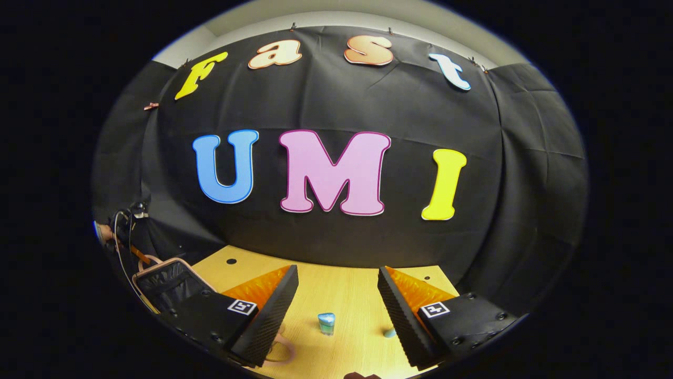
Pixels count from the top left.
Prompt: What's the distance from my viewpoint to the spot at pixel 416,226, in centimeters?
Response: ~56.9 cm

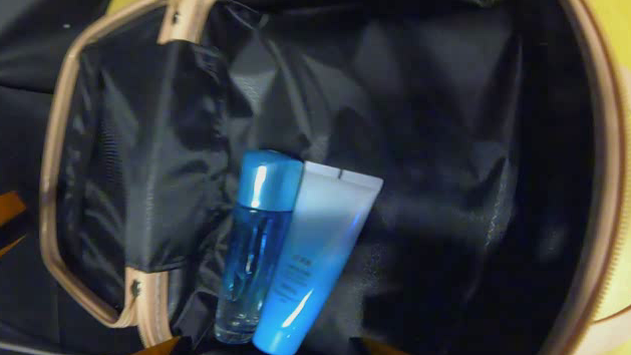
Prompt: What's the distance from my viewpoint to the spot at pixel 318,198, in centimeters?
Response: ~18.9 cm

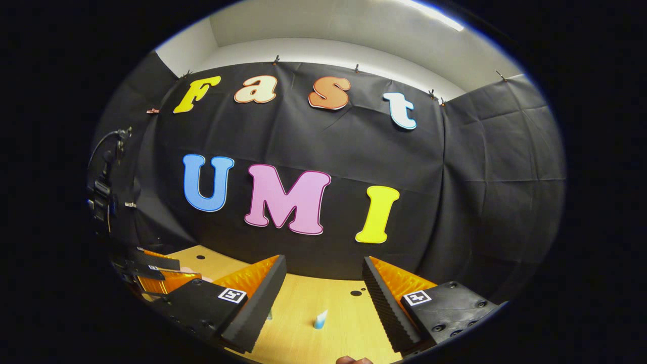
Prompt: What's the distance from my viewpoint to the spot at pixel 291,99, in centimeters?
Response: ~66.6 cm

